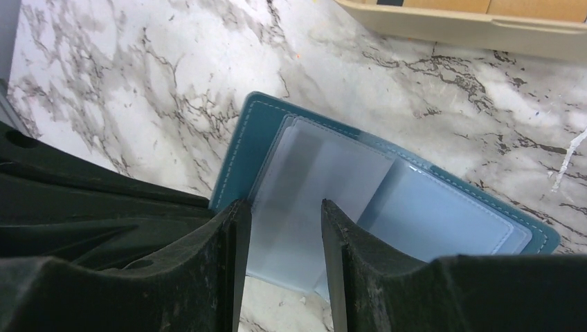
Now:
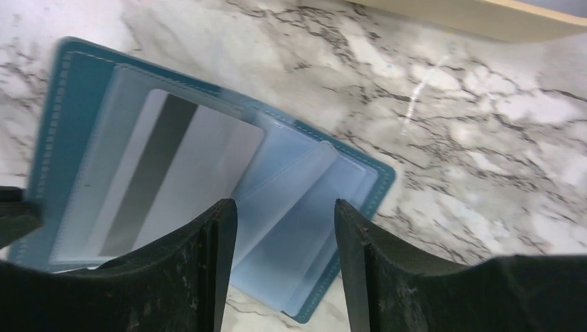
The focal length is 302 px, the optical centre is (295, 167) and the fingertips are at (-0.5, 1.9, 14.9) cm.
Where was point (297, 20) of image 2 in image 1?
[430, 69]
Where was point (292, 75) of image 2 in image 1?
[420, 121]
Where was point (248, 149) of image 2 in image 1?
[374, 181]
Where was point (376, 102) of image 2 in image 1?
[517, 151]
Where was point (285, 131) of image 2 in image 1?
[414, 172]
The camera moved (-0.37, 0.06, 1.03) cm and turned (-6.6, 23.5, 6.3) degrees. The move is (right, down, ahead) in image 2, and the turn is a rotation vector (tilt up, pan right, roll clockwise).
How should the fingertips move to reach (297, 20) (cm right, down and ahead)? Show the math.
Match in image 1: (430, 69)
Lens distortion: small
Corrected for the turn = (430, 69) rotated by (6.6, -23.5, -6.3) degrees = (288, 31)
Parallax in y = 31 - 20 = 11 px
Pixels from centre = 31 - 167 = -136 px
Depth = (focal length · move down - pixels from centre · move ahead) / parallax = (302 · 0.06 - (-136) · 1.03) / 11 = (18.12 - (-140.08)) / 11 = 158.2 / 11 = 14.4 cm
Right of the camera = (x - centre x) · depth / focal length = (297 - 295) · 14.4 / 302 = 0.1 cm
Down from the camera = (y - centre y) · depth / focal length = (20 - 167) · 14.4 / 302 = -7.0 cm
From the fingertips = (right, down, depth) - fingertips = (0.1, -7.0, 14.4) - (-0.5, 1.9, 14.9) = (0.6, -8.9, -0.5) cm
Between the fingers? no
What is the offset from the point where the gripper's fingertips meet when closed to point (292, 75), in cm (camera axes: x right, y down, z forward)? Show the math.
Match in image 1: (420, 121)
Lens distortion: small
Corrected for the turn = (420, 121) rotated by (6.6, -23.5, -6.3) degrees = (284, 83)
Parallax in x = 284 - 292 = -8 px, too small to triangulate
Depth by eye ≈ 14.8 cm
Right of the camera = (x - centre x) · depth / focal length = (292 - 295) · 14.8 / 302 = -0.1 cm
Down from the camera = (y - centre y) · depth / focal length = (75 - 167) · 14.8 / 302 = -4.5 cm
From the fingertips = (right, down, depth) - fingertips = (-0.1, -4.5, 14.8) - (-0.5, 1.9, 14.9) = (0.4, -6.4, -0.1) cm
Between the fingers? no
